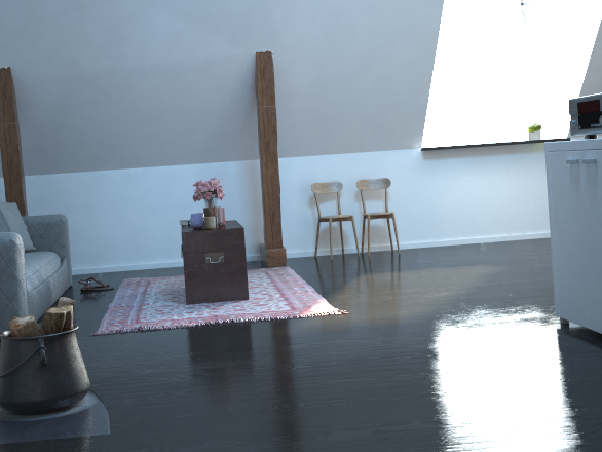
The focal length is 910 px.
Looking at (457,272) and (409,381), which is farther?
(457,272)

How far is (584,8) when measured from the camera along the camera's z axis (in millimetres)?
8331

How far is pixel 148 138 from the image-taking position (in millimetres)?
8204

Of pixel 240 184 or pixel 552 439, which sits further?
pixel 240 184

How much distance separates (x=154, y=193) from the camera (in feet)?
27.8

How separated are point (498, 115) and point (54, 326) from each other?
2264 centimetres

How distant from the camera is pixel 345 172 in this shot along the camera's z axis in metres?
8.69

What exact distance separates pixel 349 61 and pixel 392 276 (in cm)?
212

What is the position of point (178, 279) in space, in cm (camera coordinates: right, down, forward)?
(-101, 44, 749)

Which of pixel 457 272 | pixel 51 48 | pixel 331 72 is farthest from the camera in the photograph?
pixel 331 72

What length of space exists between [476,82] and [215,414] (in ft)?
74.5

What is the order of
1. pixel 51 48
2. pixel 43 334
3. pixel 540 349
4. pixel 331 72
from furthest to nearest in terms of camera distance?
pixel 331 72 → pixel 51 48 → pixel 540 349 → pixel 43 334

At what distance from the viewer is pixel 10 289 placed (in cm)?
524

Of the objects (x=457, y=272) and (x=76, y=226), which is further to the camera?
(x=76, y=226)

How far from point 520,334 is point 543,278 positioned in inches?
73.9

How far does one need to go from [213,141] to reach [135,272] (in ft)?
4.59

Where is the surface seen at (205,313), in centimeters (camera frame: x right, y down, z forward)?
(-59, 55, 570)

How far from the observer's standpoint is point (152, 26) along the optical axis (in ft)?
24.3

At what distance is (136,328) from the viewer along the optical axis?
5.28 meters

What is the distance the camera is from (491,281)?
248 inches

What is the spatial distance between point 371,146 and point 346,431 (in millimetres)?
5771

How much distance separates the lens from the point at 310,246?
8693 mm

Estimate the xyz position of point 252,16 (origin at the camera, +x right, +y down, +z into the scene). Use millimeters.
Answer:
(-405, -1736, 7478)
